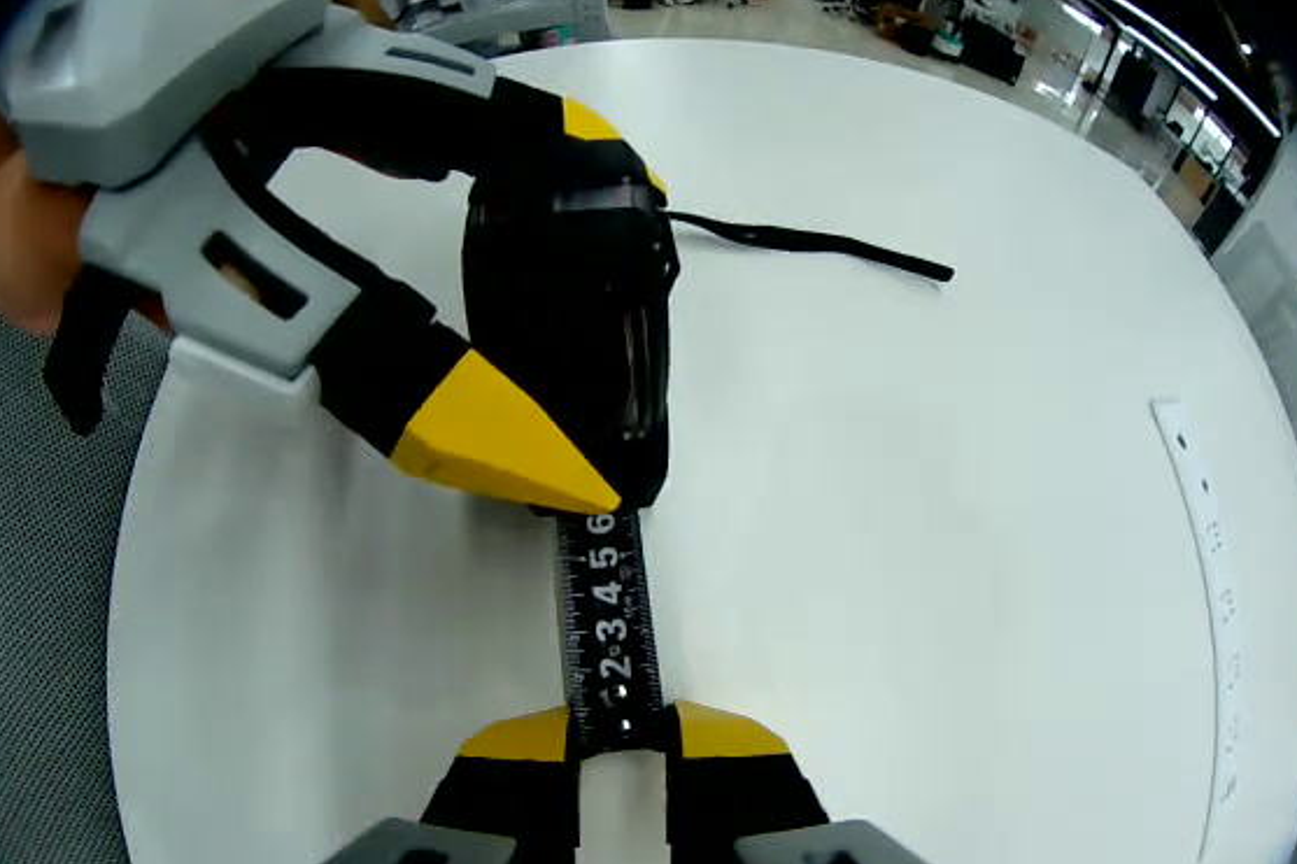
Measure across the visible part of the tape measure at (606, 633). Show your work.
Actual span ~ 2.3 cm
Opposite edges: (562, 638), (652, 628)
Span in pixels = sqrt((652 - 562)**2 + (638 - 628)**2) = 91 px
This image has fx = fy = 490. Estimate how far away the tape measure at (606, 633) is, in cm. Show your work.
Distance from the camera = focal length * actual span / span in pixels = 490 * 2.3 / 91 = 12.4 cm
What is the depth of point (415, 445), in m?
0.084
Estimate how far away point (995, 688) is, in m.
0.117
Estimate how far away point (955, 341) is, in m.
0.172
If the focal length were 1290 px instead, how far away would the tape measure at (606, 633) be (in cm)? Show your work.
Distance from the camera = focal length * actual span / span in pixels = 1290 * 2.3 / 91 = 32.6 cm
